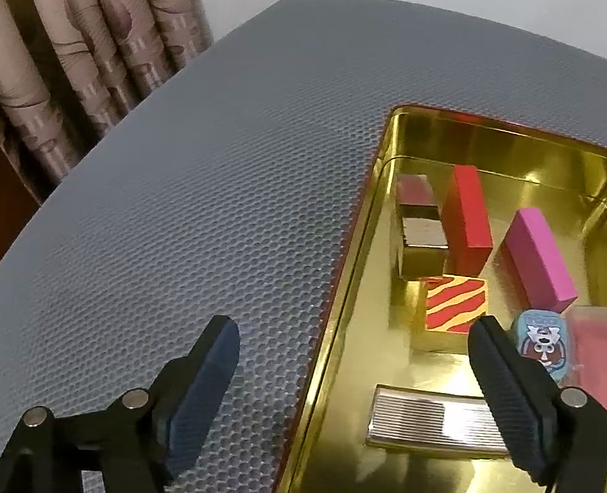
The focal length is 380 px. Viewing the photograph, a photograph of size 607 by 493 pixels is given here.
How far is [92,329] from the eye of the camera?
0.21 metres

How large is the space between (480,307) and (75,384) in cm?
22.5

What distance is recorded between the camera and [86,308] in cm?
21.7

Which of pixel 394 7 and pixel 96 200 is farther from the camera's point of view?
pixel 394 7

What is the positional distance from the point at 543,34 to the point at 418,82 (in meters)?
0.20

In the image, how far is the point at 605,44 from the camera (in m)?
0.27

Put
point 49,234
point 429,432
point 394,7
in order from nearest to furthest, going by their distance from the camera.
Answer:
1. point 429,432
2. point 49,234
3. point 394,7

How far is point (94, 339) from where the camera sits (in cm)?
20.5

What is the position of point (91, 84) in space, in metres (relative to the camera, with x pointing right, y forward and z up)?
(-0.323, 0.464, 0.226)

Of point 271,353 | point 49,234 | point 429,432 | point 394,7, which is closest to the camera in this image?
point 429,432

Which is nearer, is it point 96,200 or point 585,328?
point 585,328

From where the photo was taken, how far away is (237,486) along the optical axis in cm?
15.3

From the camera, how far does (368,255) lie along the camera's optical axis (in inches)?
8.00

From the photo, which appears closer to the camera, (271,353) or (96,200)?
(271,353)

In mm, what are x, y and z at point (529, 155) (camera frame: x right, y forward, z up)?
(137, 199, 55)

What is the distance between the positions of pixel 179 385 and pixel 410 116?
0.19 metres

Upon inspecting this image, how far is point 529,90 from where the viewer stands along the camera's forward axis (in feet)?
0.85

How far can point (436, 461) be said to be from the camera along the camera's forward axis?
144 millimetres

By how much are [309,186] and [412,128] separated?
0.07 meters

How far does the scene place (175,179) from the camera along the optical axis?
0.26 m

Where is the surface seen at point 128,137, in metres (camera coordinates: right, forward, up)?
(-0.157, 0.302, 0.092)

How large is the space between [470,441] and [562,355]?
0.05 m

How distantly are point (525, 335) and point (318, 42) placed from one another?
1.054 ft
